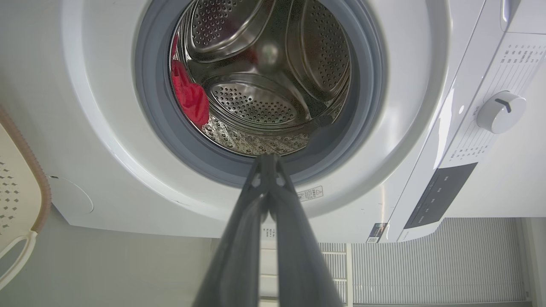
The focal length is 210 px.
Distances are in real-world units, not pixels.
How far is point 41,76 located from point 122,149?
0.15 meters

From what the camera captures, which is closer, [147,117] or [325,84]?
[147,117]

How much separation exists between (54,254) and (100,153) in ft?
1.16

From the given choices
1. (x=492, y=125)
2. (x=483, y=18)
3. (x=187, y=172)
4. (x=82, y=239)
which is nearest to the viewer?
(x=483, y=18)

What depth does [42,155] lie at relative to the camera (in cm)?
35.6

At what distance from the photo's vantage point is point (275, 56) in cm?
65.7

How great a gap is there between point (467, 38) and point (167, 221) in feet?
1.83

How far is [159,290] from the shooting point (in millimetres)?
886

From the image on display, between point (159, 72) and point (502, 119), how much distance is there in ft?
1.62

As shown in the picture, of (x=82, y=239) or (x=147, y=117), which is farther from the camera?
(x=82, y=239)

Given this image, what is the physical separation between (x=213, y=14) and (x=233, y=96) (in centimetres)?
24.8

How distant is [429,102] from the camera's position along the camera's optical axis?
0.28 metres

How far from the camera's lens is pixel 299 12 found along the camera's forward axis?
1.893 feet

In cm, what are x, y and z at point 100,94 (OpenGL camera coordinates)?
(-26.2, 8.0, -30.8)

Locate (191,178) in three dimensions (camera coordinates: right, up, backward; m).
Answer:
(-0.153, -0.059, -0.392)

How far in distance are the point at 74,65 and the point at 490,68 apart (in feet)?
1.80

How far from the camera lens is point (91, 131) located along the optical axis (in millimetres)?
321

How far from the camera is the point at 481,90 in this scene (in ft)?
0.88

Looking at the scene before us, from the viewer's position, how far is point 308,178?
1.221 ft

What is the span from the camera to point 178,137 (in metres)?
0.35

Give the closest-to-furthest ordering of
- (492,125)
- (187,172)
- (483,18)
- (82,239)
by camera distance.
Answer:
(483,18), (492,125), (187,172), (82,239)

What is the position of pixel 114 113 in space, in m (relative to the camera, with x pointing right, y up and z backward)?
(-0.251, 0.053, -0.325)

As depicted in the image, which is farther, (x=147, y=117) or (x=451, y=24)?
(x=147, y=117)
